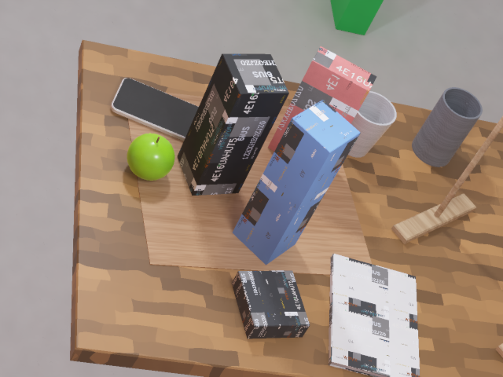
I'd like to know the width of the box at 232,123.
0.10m.
